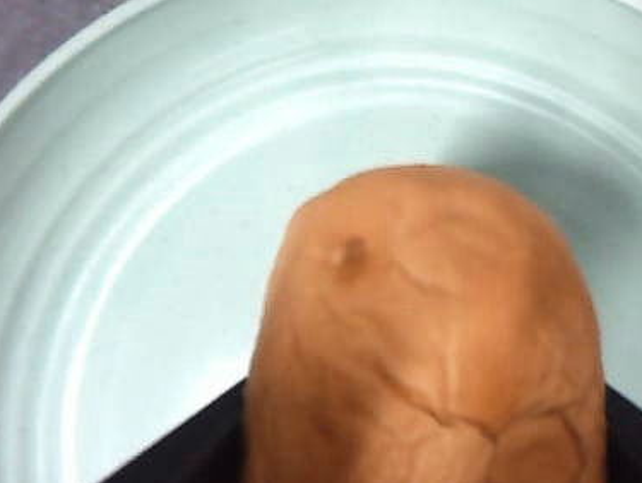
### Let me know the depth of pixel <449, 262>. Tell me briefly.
88mm.

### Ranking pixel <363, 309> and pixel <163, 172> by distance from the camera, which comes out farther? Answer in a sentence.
The more distant is pixel <163, 172>.

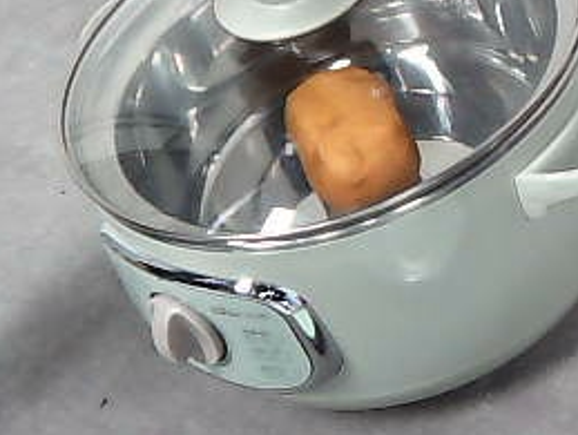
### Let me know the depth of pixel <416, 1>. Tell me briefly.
518mm.

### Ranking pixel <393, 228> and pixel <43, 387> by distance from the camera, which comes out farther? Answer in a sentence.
The more distant is pixel <43, 387>.

